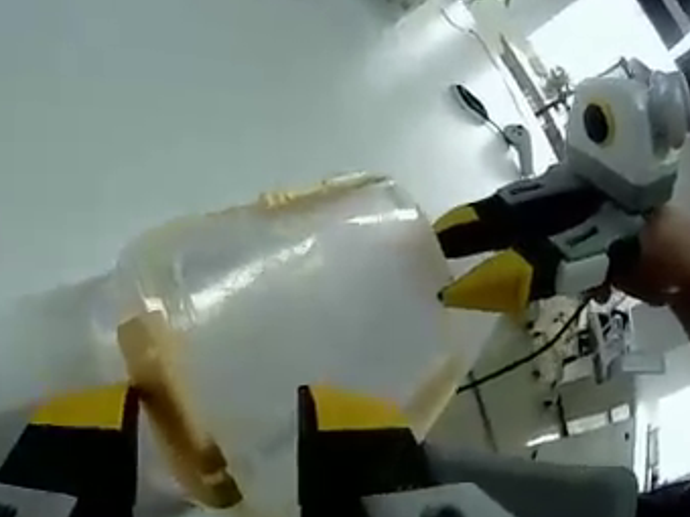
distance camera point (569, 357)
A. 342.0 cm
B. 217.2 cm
A.
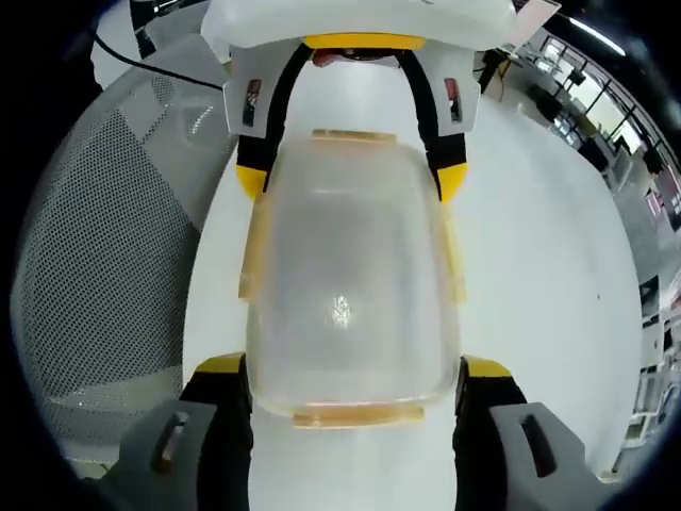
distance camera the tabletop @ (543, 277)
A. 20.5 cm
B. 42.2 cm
A.
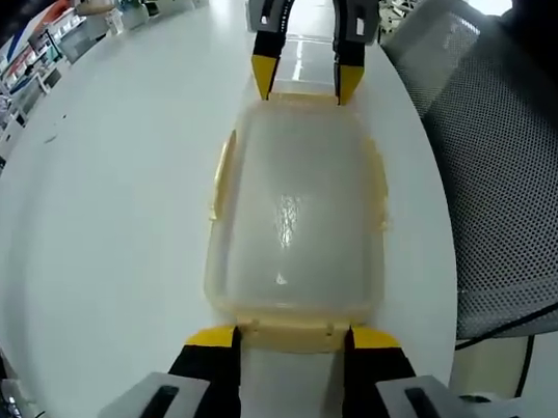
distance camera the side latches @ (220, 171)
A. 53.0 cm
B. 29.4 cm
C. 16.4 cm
C.
